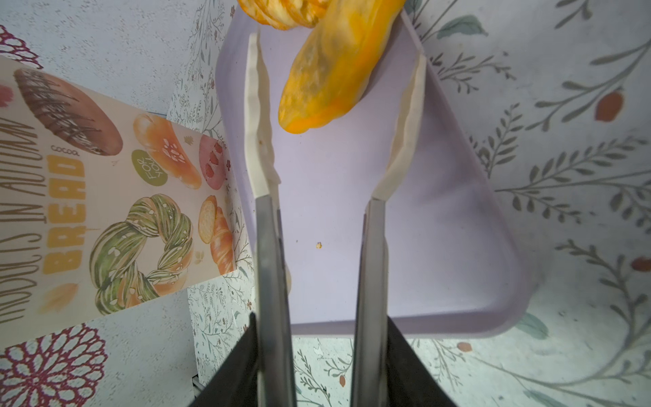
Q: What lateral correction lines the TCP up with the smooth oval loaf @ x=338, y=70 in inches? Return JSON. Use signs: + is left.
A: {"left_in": -0.4}
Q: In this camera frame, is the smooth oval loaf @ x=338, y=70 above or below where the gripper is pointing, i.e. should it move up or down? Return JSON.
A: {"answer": "up"}
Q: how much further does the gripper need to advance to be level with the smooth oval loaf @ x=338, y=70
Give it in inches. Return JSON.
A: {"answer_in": 3.9}
